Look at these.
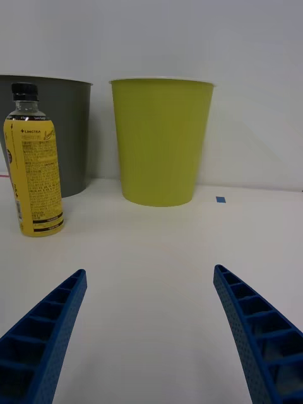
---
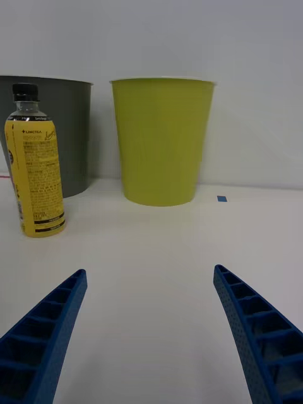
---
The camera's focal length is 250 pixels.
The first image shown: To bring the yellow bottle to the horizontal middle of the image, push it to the right.
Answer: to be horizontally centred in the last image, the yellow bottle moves right.
